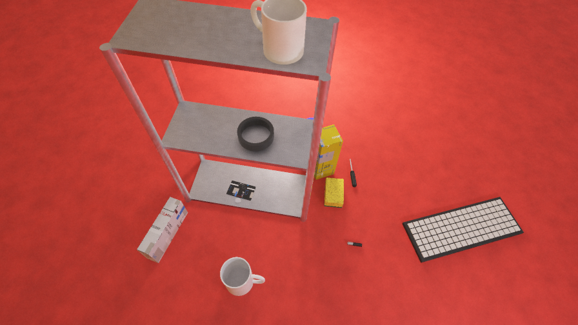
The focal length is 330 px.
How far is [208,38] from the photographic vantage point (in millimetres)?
594

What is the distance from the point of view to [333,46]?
67.2cm

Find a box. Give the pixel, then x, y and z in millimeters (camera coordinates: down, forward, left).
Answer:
[328, 152], at (-31, 1016, -119)

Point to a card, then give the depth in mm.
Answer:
[240, 190], 1105 mm

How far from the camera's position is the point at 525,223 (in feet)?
3.536

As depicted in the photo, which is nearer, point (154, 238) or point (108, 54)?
point (108, 54)

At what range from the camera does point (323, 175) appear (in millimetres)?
1135

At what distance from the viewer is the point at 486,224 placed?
105.4 cm

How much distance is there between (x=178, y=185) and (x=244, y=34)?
0.549 m

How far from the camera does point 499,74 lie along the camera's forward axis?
1444 millimetres

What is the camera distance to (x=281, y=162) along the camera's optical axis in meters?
0.814

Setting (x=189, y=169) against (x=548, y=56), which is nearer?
(x=189, y=169)

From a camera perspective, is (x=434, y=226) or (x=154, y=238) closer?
(x=154, y=238)

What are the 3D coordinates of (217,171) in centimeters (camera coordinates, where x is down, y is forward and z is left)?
(3.2, 114.1, 24.5)

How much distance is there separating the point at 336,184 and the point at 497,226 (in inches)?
20.59

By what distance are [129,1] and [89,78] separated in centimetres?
54.3

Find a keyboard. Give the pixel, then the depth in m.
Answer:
(461, 229), 1.044 m

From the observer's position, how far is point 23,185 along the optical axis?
111.0cm

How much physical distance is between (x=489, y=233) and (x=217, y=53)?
97.9 centimetres

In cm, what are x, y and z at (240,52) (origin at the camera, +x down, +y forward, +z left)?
(-19.1, 57.6, 8.5)
